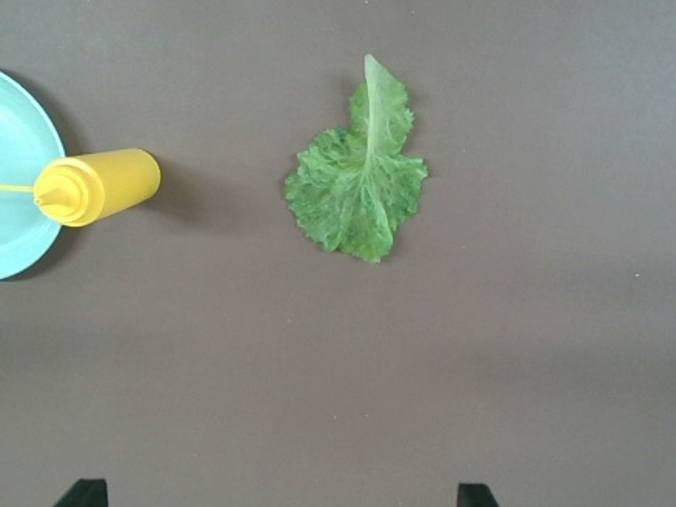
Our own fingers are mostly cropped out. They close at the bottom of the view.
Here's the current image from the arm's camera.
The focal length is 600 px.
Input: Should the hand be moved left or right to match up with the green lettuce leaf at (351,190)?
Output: Right.
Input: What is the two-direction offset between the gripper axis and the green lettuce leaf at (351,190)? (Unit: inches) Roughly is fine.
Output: Right by 1 in, up by 4 in.
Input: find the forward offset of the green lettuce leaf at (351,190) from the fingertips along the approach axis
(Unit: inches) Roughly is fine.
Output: About 15 in.
